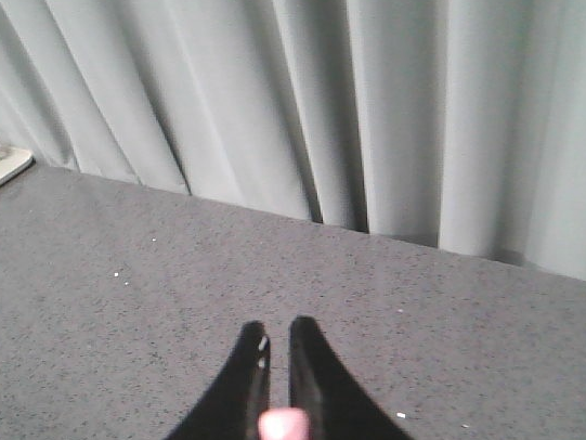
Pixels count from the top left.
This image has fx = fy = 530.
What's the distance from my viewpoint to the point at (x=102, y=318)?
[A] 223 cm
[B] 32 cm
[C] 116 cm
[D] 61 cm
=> D
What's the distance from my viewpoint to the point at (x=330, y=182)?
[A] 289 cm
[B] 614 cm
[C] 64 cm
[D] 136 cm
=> C
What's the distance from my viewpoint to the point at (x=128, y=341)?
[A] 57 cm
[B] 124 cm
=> A
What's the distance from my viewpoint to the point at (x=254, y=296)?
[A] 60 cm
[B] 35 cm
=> A
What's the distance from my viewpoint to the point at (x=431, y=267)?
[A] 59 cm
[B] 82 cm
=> A
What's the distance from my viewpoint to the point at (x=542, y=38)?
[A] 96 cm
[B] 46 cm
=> B
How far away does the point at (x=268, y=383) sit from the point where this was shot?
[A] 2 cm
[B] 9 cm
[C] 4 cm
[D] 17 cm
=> B
